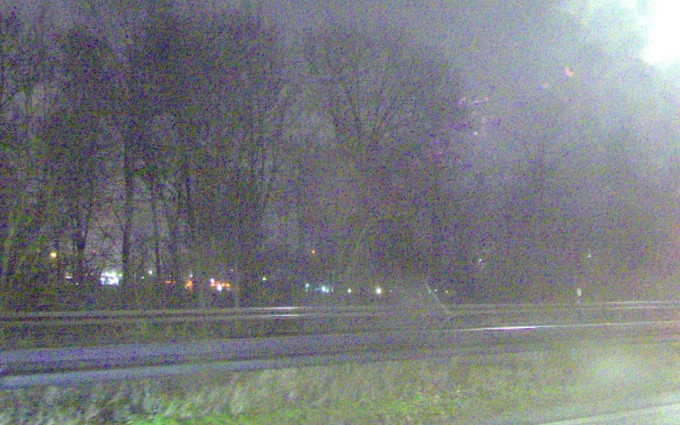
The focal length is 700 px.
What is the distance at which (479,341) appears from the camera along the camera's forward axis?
8614 mm

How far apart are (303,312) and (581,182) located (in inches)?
1737

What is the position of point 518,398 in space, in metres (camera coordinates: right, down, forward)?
(1.91, 1.94, 7.73)

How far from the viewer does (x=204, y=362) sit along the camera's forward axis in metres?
6.39

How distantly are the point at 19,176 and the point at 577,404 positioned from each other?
18086 millimetres

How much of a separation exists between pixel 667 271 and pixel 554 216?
25.8 m

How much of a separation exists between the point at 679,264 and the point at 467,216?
29.5 m

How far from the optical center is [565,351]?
10454mm

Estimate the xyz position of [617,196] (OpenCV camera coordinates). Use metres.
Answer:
(20.41, -0.99, 55.04)

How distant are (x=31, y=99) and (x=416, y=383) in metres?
18.2

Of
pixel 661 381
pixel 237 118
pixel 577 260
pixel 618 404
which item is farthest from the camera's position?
pixel 577 260

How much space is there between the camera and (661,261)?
130ft

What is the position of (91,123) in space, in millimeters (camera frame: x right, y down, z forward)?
(-7875, -2715, 21812)

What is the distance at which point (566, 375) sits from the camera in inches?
370

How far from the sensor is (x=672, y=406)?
25.6ft

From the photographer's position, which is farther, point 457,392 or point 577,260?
point 577,260

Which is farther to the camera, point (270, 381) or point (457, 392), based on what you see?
point (457, 392)

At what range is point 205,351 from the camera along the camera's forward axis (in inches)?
255

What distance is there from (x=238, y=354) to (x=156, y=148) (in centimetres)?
2327

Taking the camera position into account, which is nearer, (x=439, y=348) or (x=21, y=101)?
(x=439, y=348)

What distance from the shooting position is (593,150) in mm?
56306

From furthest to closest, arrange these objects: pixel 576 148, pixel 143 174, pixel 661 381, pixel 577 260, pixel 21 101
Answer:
1. pixel 576 148
2. pixel 577 260
3. pixel 143 174
4. pixel 21 101
5. pixel 661 381

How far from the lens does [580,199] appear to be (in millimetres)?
57983
